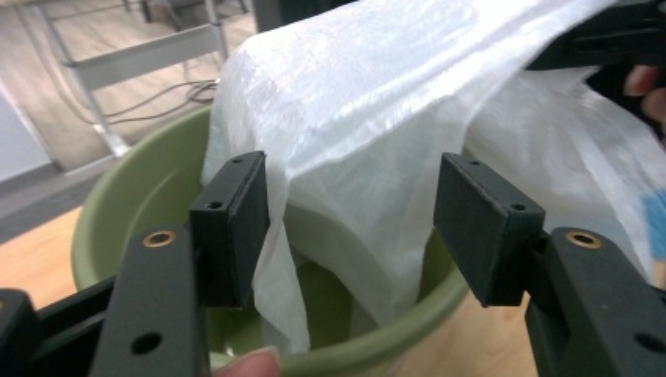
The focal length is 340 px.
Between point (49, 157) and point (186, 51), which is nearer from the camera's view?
point (49, 157)

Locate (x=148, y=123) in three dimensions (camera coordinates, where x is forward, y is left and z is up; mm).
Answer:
(1874, 1019, 361)

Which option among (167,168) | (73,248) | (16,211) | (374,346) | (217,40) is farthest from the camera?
(217,40)

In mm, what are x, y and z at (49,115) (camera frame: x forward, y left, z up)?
(1953, 1638, 423)

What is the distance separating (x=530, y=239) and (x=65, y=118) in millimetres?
2462

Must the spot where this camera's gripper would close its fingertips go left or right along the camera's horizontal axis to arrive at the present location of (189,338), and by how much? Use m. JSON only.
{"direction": "left", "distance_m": 0.026}

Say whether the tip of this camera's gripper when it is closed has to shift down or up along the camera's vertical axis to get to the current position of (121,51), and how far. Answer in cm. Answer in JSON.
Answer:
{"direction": "up", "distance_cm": 65.7}

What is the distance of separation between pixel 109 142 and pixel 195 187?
1.743 meters

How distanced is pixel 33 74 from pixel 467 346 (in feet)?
10.637

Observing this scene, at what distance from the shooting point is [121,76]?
1673 millimetres

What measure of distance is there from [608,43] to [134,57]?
1.985 m

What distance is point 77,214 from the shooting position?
1.510 feet

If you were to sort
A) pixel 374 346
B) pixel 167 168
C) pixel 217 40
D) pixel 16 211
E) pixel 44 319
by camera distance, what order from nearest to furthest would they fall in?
pixel 44 319 → pixel 374 346 → pixel 167 168 → pixel 16 211 → pixel 217 40

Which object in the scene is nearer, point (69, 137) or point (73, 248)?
point (73, 248)

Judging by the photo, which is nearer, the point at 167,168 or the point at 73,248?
the point at 73,248

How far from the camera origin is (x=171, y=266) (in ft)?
0.211

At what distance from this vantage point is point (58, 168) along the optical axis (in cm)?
154.3

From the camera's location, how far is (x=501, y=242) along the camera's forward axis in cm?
7.5

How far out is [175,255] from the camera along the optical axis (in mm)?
67

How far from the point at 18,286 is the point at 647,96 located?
0.565 m

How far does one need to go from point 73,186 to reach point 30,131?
0.913ft

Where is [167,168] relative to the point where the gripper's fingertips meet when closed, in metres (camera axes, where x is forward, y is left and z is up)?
(0.130, 0.121, 0.009)

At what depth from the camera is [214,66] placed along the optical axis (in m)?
2.335

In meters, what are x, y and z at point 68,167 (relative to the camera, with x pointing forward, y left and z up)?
(1.582, 1.239, 0.100)

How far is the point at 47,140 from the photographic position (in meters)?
1.756

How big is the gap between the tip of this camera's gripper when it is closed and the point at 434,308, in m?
0.067

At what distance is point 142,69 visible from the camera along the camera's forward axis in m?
1.730
